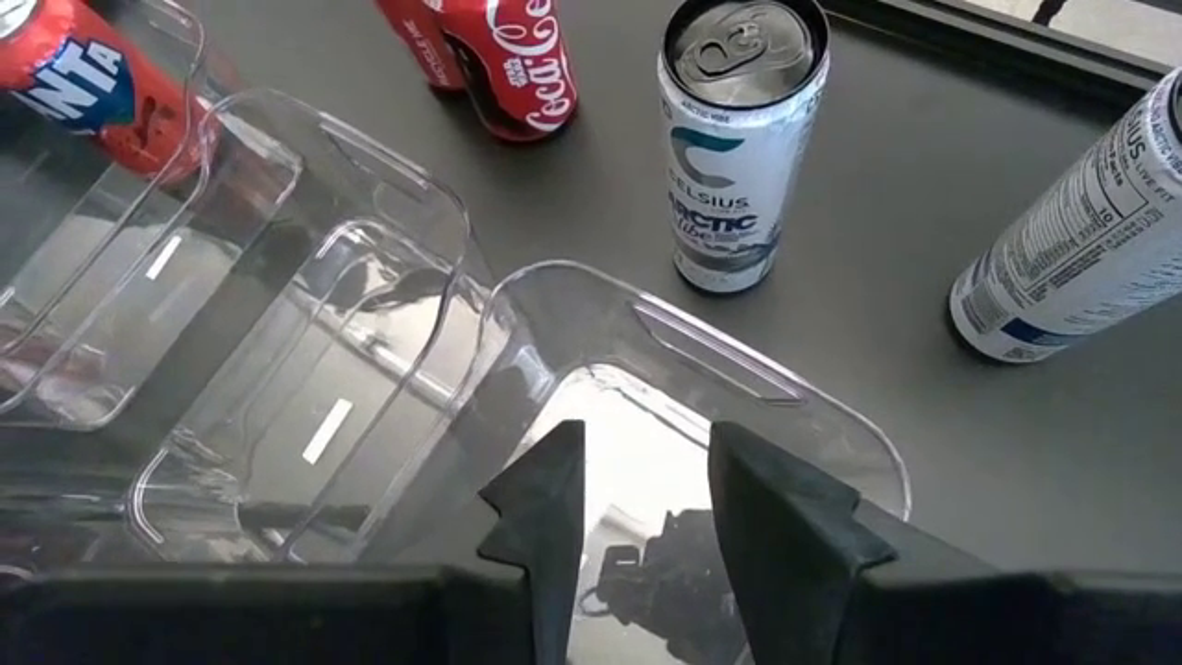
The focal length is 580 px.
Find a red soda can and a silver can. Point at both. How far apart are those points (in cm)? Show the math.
Red soda can: pixel (503, 34), depth ≈ 29.4 cm
Silver can: pixel (745, 48), depth ≈ 19.2 cm
Difference in the image plane ≈ 11.2 cm
Depth difference = 29.4 − 19.2 = 10.2 cm
Straight-line distance = √(difference in the image plane² + depth difference²) = √(11.2² + 10.2²) = 15.1 cm
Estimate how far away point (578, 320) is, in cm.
30.3
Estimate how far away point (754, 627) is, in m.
0.082
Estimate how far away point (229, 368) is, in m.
0.361
